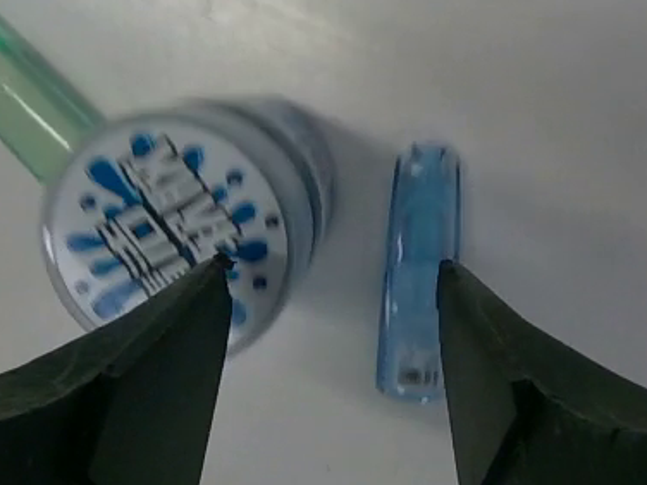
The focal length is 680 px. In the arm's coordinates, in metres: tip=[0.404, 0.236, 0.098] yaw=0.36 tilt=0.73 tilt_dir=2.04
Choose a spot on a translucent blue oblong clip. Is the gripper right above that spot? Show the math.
Translucent blue oblong clip: pixel (424, 212)
Going straight down, the gripper lands at: (364, 216)
Gap right in the image: about 0.021 m
Gap up in the image: about 0.004 m
Image right, in the arm's axes = (cos(yaw), sin(yaw)) = (cos(0.36), sin(0.36)) = (0.936, 0.352)
Image up, in the arm's axes = (-sin(yaw), cos(yaw)) = (-0.352, 0.936)
Move = gap right * image right + gap up * image up = 0.021 * (0.936, 0.352) + 0.004 * (-0.352, 0.936) = (0.018, 0.011) m
Target = tip + move = (0.404, 0.236) + (0.018, 0.011) = (0.422, 0.247) m
Distance to move = sqrt(0.018^2 + 0.011^2) = 0.021 m
Lined up (within 0.02 m)? 0.021 >= 0.02, so no
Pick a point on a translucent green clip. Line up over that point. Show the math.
Translucent green clip: pixel (26, 102)
Going straight down, the gripper lands at: (364, 216)
Gap right in the image: about -0.107 m
Gap up in the image: about 0.038 m
Image right, in the arm's axes = (cos(yaw), sin(yaw)) = (cos(0.36), sin(0.36)) = (0.936, 0.352)
Image up, in the arm's axes = (-sin(yaw), cos(yaw)) = (-0.352, 0.936)
Move = gap right * image right + gap up * image up = -0.107 * (0.936, 0.352) + 0.038 * (-0.352, 0.936) = (-0.114, -0.002) m
Target = tip + move = (0.404, 0.236) + (-0.114, -0.002) = (0.290, 0.234) m
Distance to move = sqrt((-0.114)^2 + (-0.002)^2) = 0.114 m
Lined up to begin with (within 0.02 m)? 0.114 >= 0.02, so no
